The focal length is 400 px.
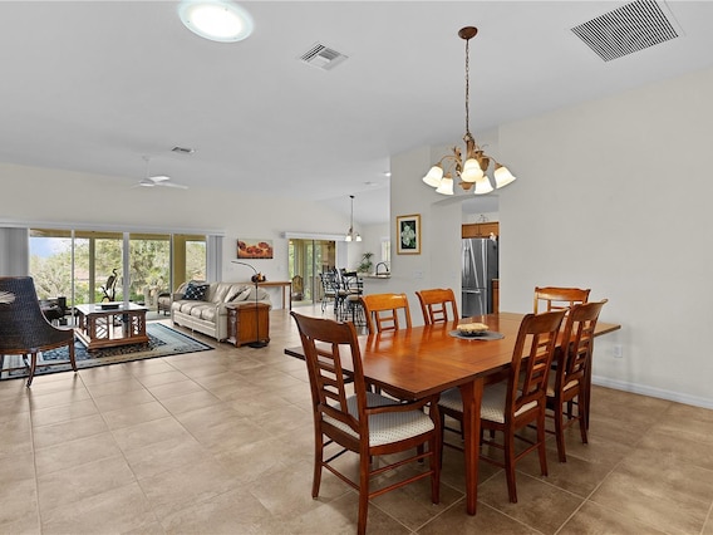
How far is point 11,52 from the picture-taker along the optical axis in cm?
302

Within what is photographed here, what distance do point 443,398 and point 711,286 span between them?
270 centimetres

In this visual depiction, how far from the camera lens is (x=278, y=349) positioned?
220 inches

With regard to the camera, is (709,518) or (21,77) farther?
(21,77)

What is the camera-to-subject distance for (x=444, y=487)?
85.9 inches

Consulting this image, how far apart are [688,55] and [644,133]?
67cm

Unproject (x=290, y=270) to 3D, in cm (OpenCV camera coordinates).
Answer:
(-174, 8, 1066)

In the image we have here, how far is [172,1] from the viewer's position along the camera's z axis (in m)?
2.42

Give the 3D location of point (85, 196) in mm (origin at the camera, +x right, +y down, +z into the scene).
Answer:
(-4895, -1285, 7338)

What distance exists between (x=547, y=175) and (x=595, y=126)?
0.61m

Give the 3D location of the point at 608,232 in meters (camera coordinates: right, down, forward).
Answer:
(2.41, -0.33, 3.81)

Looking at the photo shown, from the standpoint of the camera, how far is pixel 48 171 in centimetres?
694

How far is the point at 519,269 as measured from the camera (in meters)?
4.50

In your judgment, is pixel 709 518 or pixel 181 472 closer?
pixel 709 518

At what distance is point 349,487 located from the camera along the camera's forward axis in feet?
7.24

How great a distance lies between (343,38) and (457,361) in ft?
7.60

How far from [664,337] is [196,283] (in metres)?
7.15

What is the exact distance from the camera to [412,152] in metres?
5.65

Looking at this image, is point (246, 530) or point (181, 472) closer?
point (246, 530)

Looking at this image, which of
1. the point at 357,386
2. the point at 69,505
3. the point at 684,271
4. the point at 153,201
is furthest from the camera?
the point at 153,201

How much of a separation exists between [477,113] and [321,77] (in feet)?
5.84

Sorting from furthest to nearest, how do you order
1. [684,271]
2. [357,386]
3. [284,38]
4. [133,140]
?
[133,140]
[684,271]
[284,38]
[357,386]

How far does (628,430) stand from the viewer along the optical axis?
9.45 feet
